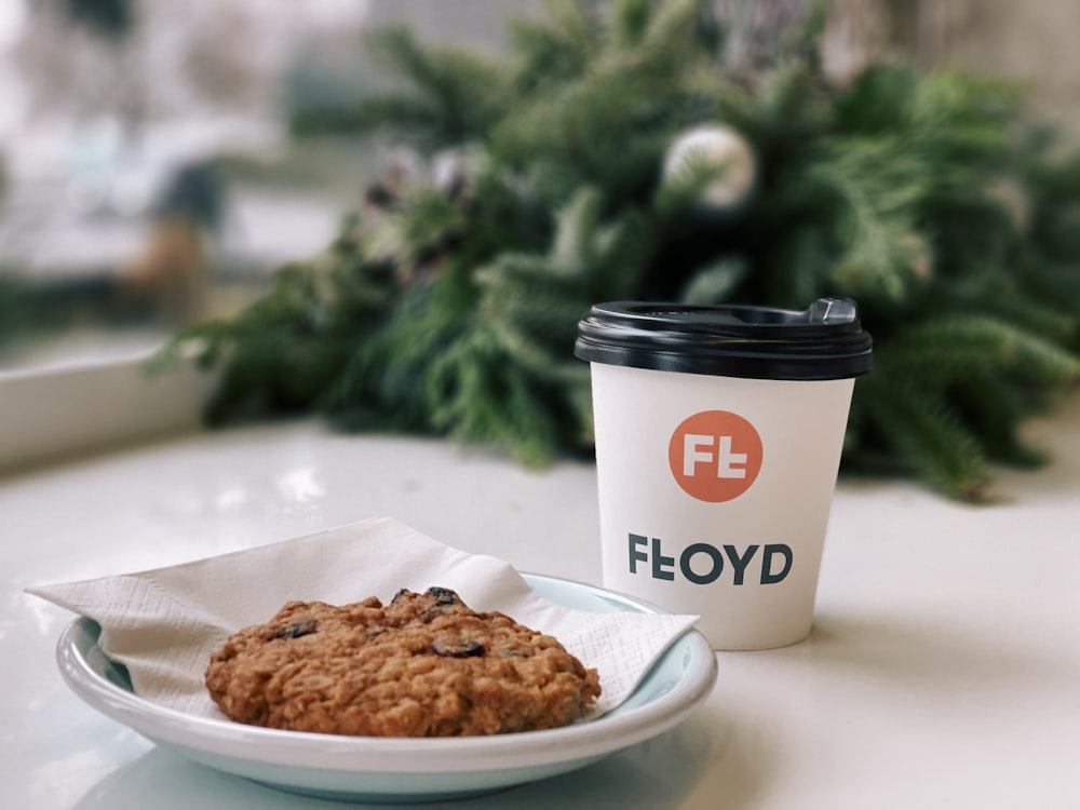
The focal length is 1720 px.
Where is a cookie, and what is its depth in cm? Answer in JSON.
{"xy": [400, 672], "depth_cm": 44.4}
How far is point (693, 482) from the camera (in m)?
0.536
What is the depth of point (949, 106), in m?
0.926
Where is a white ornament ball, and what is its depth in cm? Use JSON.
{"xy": [717, 159], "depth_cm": 87.7}
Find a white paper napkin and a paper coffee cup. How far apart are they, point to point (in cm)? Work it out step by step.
White paper napkin: pixel (335, 572), depth: about 53.8 cm
Paper coffee cup: pixel (720, 455), depth: about 53.2 cm
Difference across the image: about 12.6 cm
Depth difference = 53.8 - 53.2 = 0.6 cm
Total distance = sqrt(difference across the image^2 + depth difference^2) = sqrt(12.6^2 + 0.6^2) = 12.6 cm
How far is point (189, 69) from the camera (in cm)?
101.8
